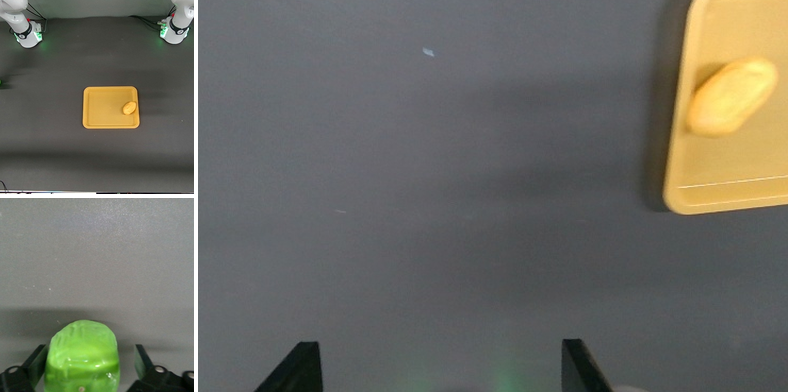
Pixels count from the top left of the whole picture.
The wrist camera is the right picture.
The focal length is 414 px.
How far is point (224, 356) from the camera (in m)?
0.606
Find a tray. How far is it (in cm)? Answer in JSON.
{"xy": [673, 180], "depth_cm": 48.4}
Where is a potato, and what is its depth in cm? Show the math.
Location: (732, 96)
Endpoints: (710, 76), (750, 116)
Span in the image = √((750 − 710)² + (116 − 76)²) = 57 px
Actual span ≈ 5.6 cm
Depth = focal length × actual span / span in the image = 414 × 5.6 / 57 = 40.7 cm
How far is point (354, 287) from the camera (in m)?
0.560
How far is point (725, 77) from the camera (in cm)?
40.9
